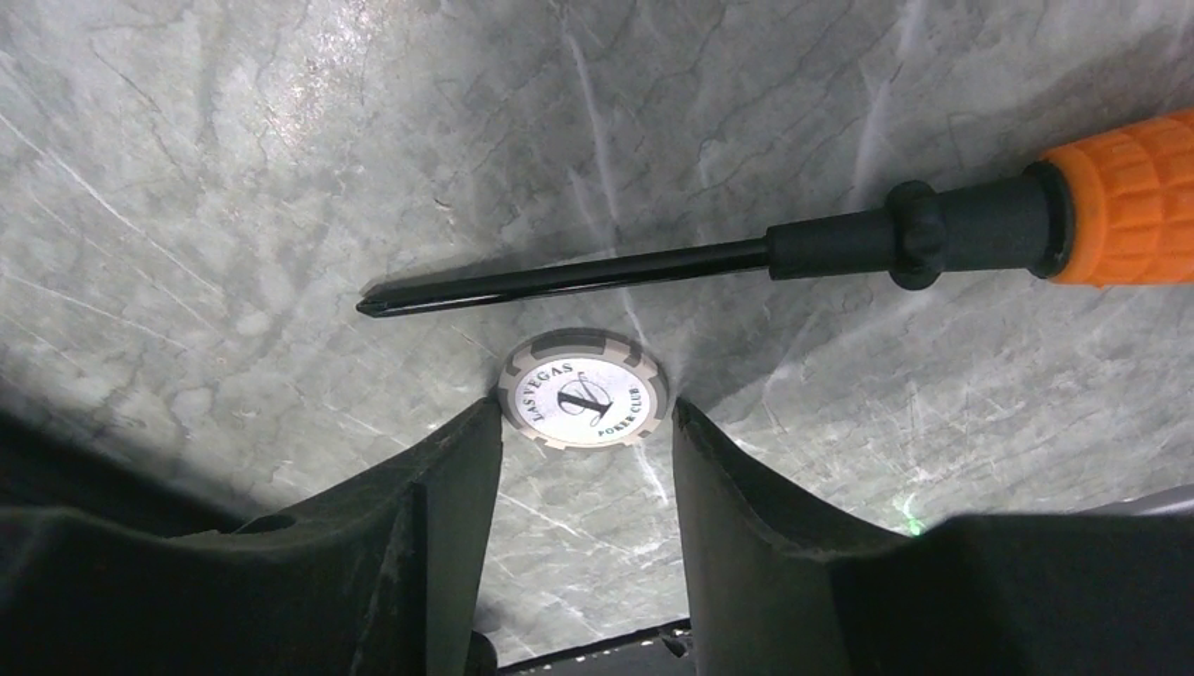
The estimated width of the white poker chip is 40 millimeters.
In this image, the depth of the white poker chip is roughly 139 millimeters.
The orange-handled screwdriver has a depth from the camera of 86 millimeters.
